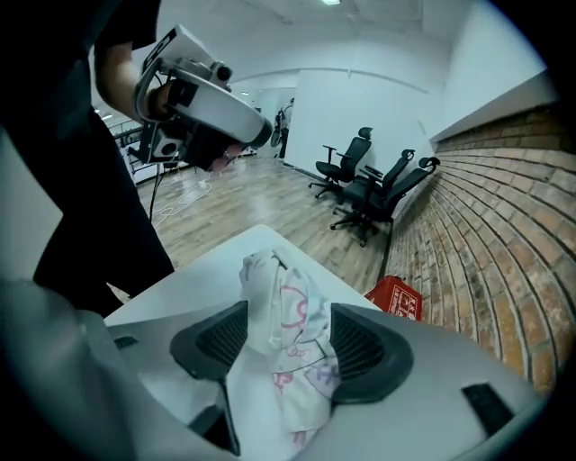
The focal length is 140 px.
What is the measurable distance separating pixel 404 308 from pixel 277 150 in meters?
3.34

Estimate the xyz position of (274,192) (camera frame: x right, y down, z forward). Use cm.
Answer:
(-20.8, -61.5, 190.5)

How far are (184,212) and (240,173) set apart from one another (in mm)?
1218

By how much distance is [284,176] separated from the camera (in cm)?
235.2

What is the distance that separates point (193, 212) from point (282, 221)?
101.9cm

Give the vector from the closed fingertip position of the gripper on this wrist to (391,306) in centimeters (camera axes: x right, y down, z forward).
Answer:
(38.8, 21.7, 29.7)

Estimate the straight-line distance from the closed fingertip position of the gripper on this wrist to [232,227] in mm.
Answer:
1316

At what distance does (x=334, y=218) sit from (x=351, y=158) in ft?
2.81

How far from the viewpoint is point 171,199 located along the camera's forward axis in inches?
54.76

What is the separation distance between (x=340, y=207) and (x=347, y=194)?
1.921ft

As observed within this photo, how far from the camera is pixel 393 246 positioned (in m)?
1.26

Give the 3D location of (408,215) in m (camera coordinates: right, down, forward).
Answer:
(1.385, -0.223, 1.277)

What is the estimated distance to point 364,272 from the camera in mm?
1185

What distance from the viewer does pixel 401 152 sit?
1.47m

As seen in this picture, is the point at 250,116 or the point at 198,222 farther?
the point at 198,222

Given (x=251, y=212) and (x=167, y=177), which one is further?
(x=167, y=177)

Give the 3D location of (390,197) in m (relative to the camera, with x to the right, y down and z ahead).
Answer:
(1.009, -0.372, 1.152)

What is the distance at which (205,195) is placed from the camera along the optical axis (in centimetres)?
155.5

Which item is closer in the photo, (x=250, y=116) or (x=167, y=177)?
(x=250, y=116)

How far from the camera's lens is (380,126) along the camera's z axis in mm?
1471

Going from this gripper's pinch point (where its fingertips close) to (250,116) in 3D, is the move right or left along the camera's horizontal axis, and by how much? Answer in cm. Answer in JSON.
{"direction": "left", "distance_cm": 1.9}

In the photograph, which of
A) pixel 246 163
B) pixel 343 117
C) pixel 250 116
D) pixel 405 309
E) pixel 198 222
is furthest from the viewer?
pixel 246 163

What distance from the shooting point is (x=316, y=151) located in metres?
2.28

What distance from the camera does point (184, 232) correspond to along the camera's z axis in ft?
3.67

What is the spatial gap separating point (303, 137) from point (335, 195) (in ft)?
4.32

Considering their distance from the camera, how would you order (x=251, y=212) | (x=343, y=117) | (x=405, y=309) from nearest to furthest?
(x=405, y=309), (x=251, y=212), (x=343, y=117)

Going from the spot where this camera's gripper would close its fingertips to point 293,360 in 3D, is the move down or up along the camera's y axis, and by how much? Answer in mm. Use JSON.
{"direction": "down", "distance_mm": 109}
